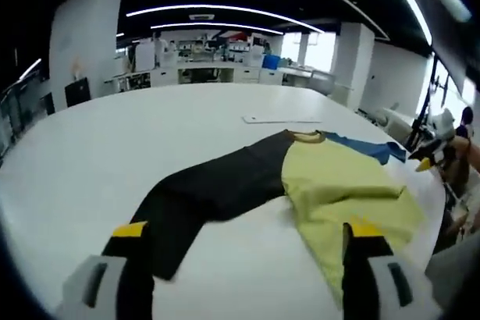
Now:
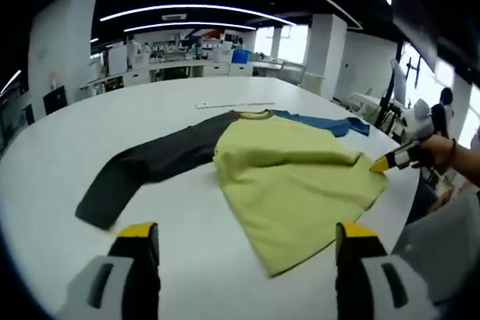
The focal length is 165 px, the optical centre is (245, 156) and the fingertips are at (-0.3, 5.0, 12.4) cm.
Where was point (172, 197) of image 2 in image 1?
[245, 240]
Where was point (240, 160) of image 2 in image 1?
[314, 197]
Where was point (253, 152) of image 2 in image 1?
[324, 188]
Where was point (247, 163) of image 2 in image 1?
[319, 200]
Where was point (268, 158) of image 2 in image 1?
[336, 194]
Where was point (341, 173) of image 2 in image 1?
[389, 207]
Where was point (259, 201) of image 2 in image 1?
[333, 242]
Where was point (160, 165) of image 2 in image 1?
[227, 199]
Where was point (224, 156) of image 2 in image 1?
[302, 195]
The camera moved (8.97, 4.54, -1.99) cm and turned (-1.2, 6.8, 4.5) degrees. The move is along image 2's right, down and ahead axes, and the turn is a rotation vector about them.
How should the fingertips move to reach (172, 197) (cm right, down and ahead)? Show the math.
In image 1: (245, 240)
Lens distortion: too large to triangulate
Depth ≈ 21.3 cm
Right of the camera ≈ -10.4 cm
Down from the camera ≈ 5.7 cm
Offset = (right, down, depth) - fingertips = (-10.4, 5.7, 21.3) - (-0.3, 5.0, 12.4) = (-10.1, 0.7, 8.9) cm
Between the fingers? no
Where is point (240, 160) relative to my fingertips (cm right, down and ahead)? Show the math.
In image 1: (314, 197)
Lens distortion: too large to triangulate
Depth ≈ 26.1 cm
Right of the camera ≈ -0.7 cm
Down from the camera ≈ 0.5 cm
Offset = (right, down, depth) - fingertips = (-0.7, 0.5, 26.1) - (-0.3, 5.0, 12.4) = (-0.4, -4.5, 13.7) cm
Between the fingers? no
